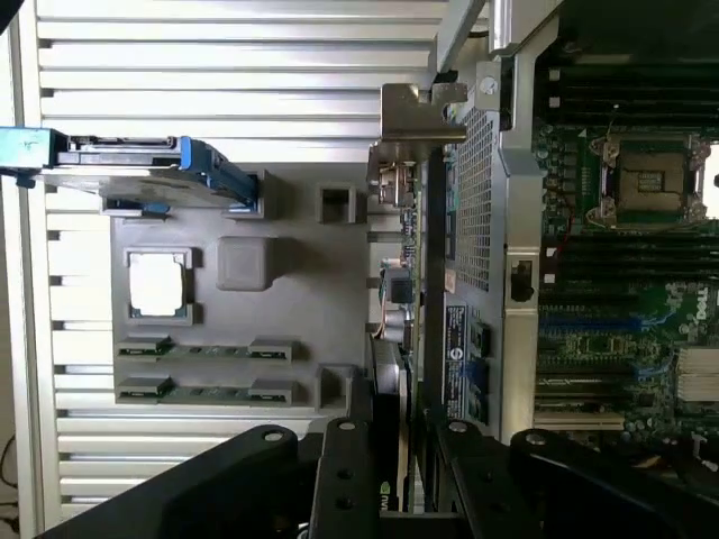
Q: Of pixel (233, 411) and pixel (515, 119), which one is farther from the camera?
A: Pixel (233, 411).
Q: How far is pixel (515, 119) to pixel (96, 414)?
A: 0.414 m.
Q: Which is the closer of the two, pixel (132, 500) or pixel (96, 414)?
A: Pixel (132, 500).
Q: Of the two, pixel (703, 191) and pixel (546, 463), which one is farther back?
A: Pixel (703, 191).
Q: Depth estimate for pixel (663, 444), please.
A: 0.368 m.
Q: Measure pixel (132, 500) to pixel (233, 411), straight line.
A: 0.331 m.
